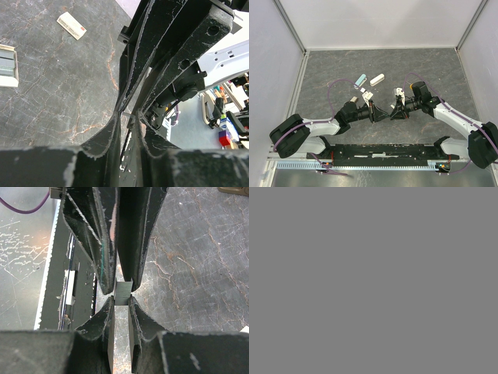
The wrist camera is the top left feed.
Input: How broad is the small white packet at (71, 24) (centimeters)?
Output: 3.1
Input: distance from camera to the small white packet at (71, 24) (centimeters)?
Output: 34.8
